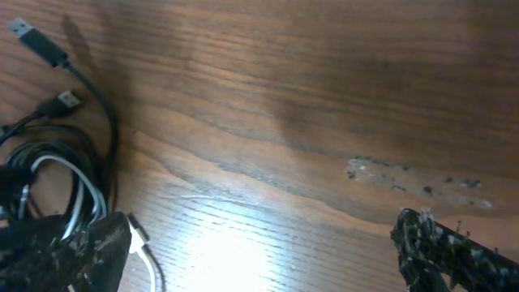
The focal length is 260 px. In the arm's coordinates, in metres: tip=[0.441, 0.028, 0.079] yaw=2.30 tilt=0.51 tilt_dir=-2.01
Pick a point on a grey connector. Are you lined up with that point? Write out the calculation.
Grey connector: at (19, 27)
Going straight down, the gripper lands at: (284, 201)
Gap right in the image ≈ -0.219 m
Gap up in the image ≈ 0.135 m
Image right, in the arm's axes = (cos(yaw), sin(yaw)) = (cos(2.30), sin(2.30)) = (-0.666, 0.746)
Image up, in the arm's axes = (-sin(yaw), cos(yaw)) = (-0.746, -0.666)
Move = gap right × image right + gap up × image up = -0.219 × (-0.666, 0.746) + 0.135 × (-0.746, -0.666) = (0.045, -0.253) m
New position = tip + move = (0.441, 0.028) + (0.045, -0.253) = (0.486, -0.225) m
Length of the move = √(0.045² + (-0.253)²) = 0.257 m
Lined up (within 0.02 m)? 0.257 ≥ 0.02, so no
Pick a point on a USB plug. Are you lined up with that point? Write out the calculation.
USB plug: at (33, 39)
Going straight down, the gripper lands at: (284, 201)
Gap right in the image ≈ -0.198 m
Gap up in the image ≈ 0.122 m
Image right, in the arm's axes = (cos(yaw), sin(yaw)) = (cos(2.30), sin(2.30)) = (-0.666, 0.746)
Image up, in the arm's axes = (-sin(yaw), cos(yaw)) = (-0.746, -0.666)
Move = gap right × image right + gap up × image up = -0.198 × (-0.666, 0.746) + 0.122 × (-0.746, -0.666) = (0.041, -0.229) m
New position = tip + move = (0.441, 0.028) + (0.041, -0.229) = (0.482, -0.201) m
Length of the move = √(0.041² + (-0.229)²) = 0.233 m
Lined up (within 0.02 m)? 0.233 ≥ 0.02, so no
